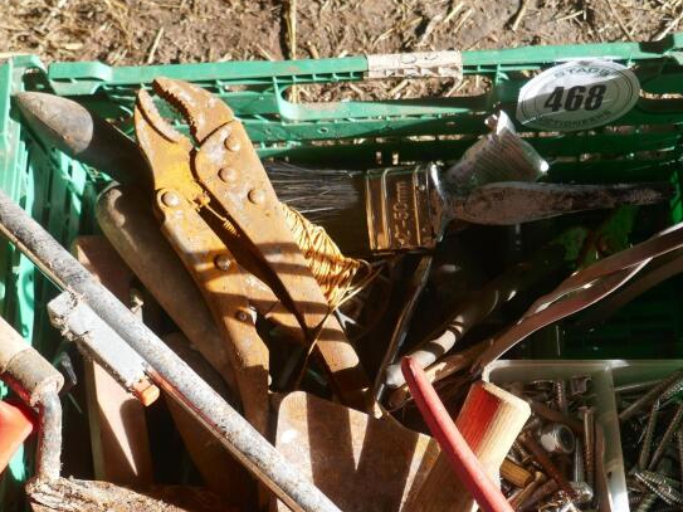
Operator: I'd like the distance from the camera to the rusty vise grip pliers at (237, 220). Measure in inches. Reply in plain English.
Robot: From where the picture was taken, the rusty vise grip pliers at (237, 220) are about 25.2 in away.
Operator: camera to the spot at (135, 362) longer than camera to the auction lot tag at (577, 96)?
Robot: Nope
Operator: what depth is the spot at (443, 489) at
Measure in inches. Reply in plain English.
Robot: Measured from the camera, the spot at (443, 489) is 24.5 in away.
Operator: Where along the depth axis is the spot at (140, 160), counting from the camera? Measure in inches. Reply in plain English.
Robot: The distance between the camera and the spot at (140, 160) comes out to 25.7 in.
